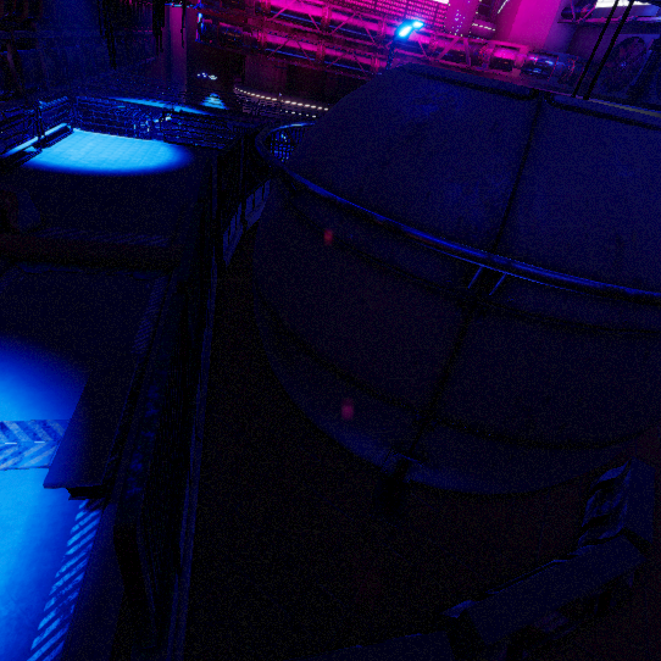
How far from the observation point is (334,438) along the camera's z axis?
6146mm

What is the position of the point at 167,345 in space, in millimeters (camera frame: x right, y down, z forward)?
(-1327, 115, 3220)

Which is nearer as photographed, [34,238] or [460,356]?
[460,356]

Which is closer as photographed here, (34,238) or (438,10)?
(34,238)

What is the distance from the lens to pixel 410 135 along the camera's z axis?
437 cm

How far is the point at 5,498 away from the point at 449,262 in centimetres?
591

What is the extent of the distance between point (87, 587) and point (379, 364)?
3.85m

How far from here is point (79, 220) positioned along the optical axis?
9.50 m

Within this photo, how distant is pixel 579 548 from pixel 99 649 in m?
5.81

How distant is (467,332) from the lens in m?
4.12

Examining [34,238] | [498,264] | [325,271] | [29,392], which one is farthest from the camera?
[34,238]

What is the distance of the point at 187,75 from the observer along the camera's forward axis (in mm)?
45052

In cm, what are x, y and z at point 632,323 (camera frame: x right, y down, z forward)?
(317, -8, 405)

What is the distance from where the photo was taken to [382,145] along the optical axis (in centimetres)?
452

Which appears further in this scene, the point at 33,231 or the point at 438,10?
the point at 438,10

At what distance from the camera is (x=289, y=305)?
5307 mm

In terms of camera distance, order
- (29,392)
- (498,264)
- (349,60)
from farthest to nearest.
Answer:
(349,60) → (29,392) → (498,264)

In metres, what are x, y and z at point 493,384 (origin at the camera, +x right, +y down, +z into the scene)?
(1.77, 0.58, 4.25)

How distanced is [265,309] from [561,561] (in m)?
5.08

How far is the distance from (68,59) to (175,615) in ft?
85.6

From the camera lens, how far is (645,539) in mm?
4840

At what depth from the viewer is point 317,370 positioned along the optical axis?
5.25 metres

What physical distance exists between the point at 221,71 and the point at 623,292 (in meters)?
54.7
